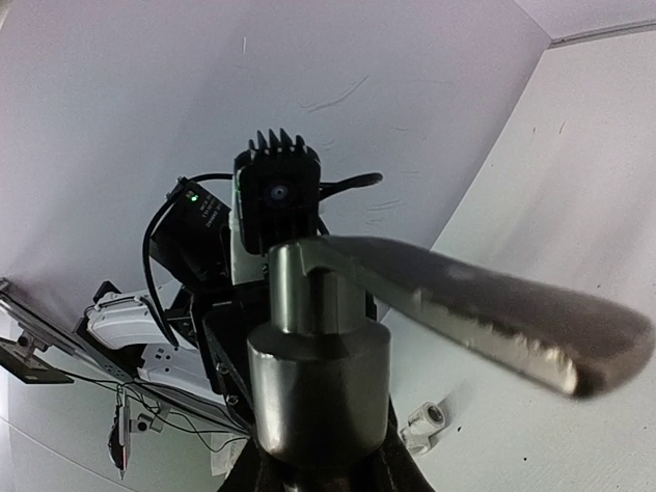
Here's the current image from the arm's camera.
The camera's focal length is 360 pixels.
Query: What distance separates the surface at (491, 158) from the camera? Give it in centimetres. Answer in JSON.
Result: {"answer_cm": 56.8}
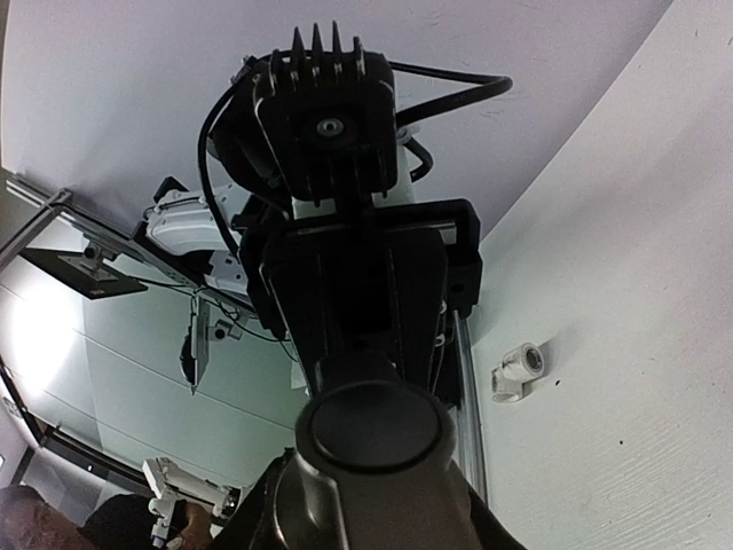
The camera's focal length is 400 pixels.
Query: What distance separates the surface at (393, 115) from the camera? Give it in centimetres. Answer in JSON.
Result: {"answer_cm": 10.2}
